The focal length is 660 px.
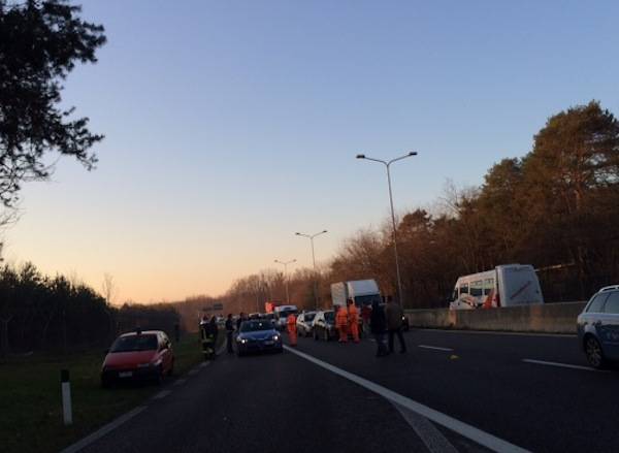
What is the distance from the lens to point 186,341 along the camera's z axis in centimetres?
5547

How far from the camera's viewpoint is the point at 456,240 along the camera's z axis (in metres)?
67.0

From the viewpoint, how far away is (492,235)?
6275cm

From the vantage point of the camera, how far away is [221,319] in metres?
62.9

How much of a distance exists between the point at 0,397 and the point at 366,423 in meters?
10.2

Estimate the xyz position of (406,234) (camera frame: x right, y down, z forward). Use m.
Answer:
(11.21, 0.95, 75.38)

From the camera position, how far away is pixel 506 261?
200ft

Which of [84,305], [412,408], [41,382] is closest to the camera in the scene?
[412,408]

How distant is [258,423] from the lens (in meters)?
9.46

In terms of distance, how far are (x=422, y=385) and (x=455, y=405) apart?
101 inches

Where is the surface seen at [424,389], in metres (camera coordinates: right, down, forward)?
(2.06, 2.92, 11.74)

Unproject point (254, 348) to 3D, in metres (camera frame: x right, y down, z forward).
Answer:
(-2.20, 4.85, 26.14)

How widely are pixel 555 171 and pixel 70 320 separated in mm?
37411

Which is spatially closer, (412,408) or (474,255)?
(412,408)

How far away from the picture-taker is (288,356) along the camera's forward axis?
24.1 m

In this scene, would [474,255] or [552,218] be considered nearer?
[552,218]

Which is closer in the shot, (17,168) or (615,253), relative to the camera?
(17,168)

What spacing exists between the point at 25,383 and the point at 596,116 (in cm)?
4387

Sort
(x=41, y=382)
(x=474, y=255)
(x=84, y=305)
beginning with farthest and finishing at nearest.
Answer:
(x=474, y=255), (x=84, y=305), (x=41, y=382)

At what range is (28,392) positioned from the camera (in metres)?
16.1

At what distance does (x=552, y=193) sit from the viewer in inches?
2067

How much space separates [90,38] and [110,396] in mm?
8304

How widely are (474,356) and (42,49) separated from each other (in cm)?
1290
